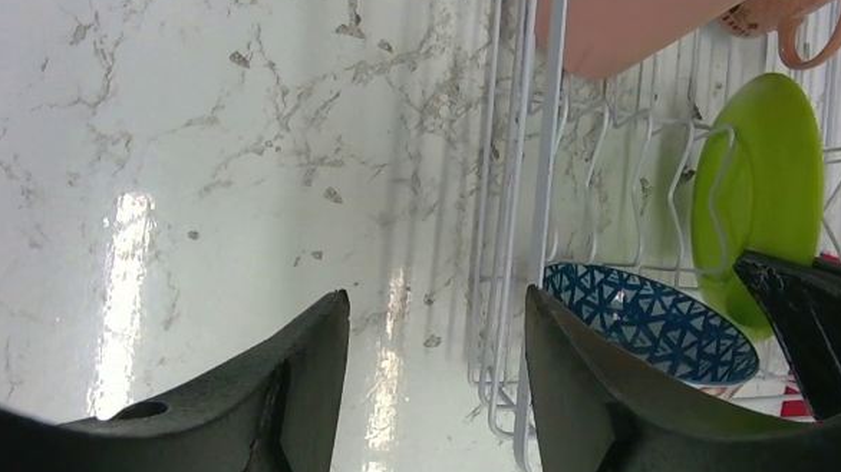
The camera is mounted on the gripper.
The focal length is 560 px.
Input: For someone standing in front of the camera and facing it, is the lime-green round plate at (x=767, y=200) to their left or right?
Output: left
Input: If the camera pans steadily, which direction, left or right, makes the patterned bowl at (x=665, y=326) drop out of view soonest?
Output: left
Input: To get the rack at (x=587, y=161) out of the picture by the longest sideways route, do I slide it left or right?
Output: left
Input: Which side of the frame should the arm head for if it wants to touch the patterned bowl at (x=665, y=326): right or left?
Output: right
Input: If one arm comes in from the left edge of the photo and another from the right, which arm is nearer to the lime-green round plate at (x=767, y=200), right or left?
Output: right
